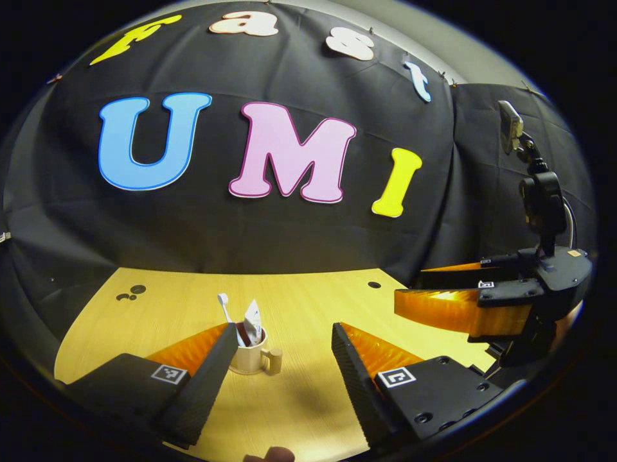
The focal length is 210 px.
Of the two, the white toothpaste tube seen at (252, 318) and the surface at (439, 335), the one nearest the camera is the white toothpaste tube seen at (252, 318).
A string stretched from the white toothbrush seen at (223, 302) to the beige handled cup seen at (253, 358) would measure 13 cm.
Of the wooden table seen at (302, 308) and the beige handled cup seen at (253, 358), the more remote from the camera is the wooden table.
